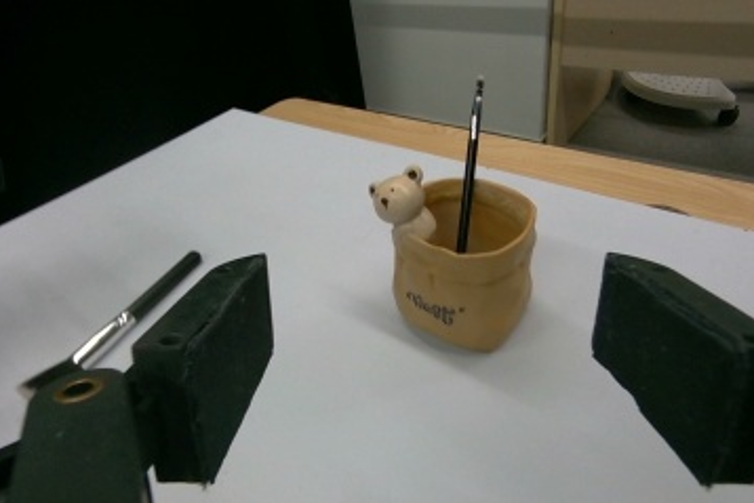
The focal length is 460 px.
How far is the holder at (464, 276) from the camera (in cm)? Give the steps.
Actual size ≈ 7.4 cm
Edges: (394, 256), (530, 271)
Size in the image = √((530 - 394)² + (271 - 256)²) = 137 px
Distance = focal length · actual size / size in the image = 460 · 7.4 / 137 = 24.8 cm
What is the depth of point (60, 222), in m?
0.47
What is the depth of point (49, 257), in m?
0.41
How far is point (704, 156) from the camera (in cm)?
144.7
